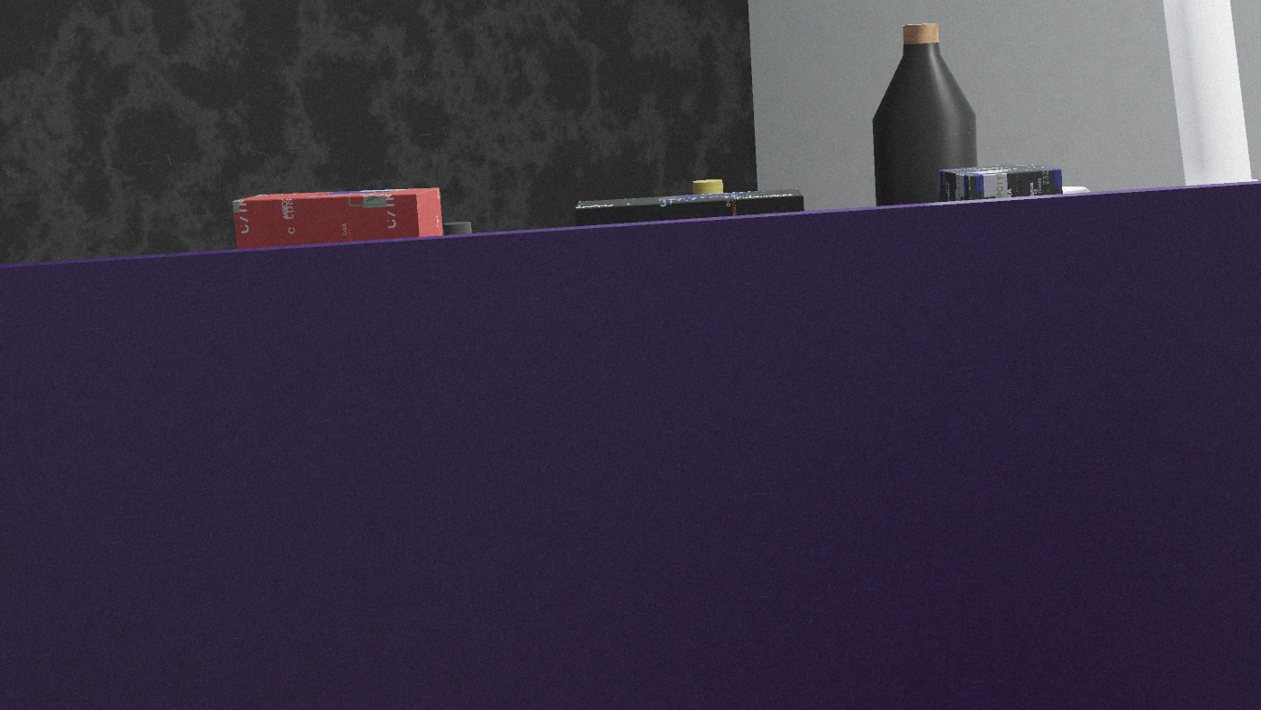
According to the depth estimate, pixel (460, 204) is 524 cm from the camera.
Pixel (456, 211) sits 523 cm from the camera.
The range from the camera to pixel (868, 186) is 562 cm.
